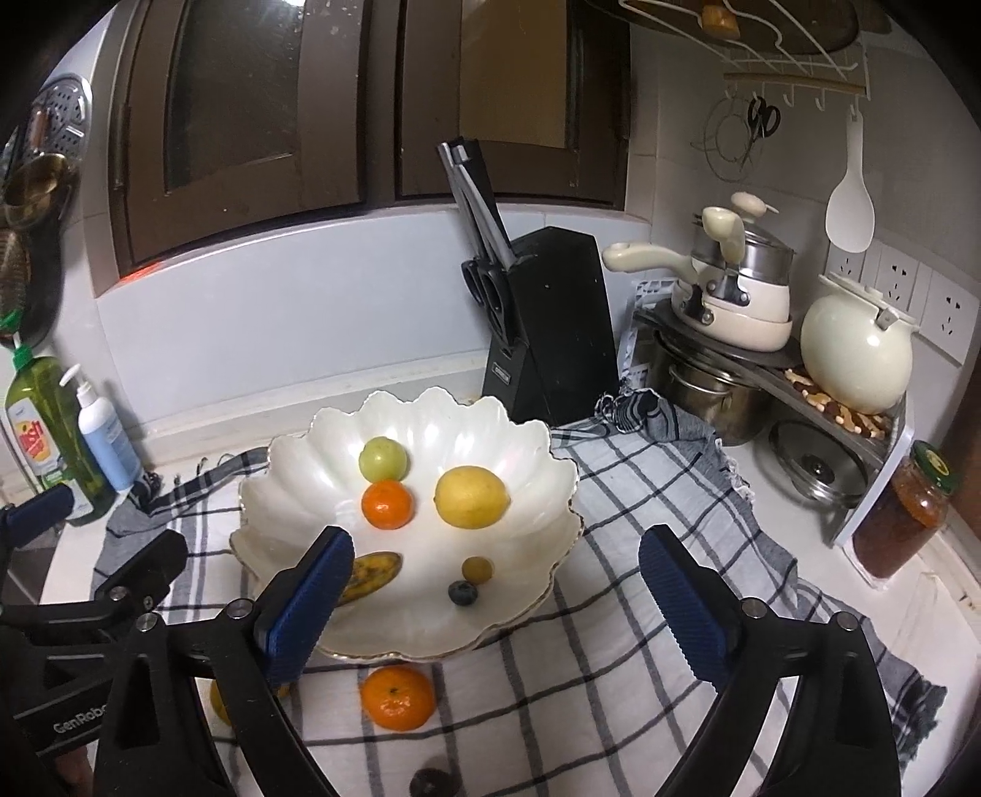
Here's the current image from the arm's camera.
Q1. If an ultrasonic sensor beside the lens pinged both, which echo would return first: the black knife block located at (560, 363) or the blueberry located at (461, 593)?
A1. the blueberry

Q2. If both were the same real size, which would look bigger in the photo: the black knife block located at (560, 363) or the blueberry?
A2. the blueberry

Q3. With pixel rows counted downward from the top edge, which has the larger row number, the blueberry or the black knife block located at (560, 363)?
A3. the blueberry

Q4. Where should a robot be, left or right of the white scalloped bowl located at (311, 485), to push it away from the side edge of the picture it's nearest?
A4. left

